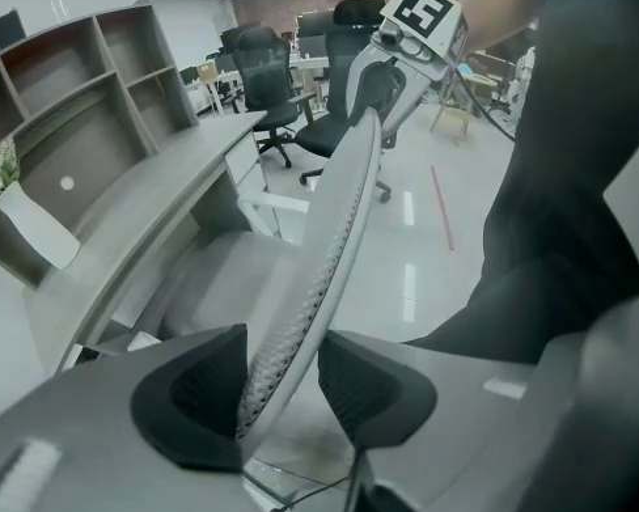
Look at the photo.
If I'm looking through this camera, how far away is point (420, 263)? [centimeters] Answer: 110.0 centimeters
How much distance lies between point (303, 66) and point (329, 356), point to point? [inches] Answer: 116.4 inches
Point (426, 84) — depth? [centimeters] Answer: 17.7 centimeters
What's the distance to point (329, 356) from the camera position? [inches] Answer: 4.2 inches
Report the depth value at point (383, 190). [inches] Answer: 55.8 inches
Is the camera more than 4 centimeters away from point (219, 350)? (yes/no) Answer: yes
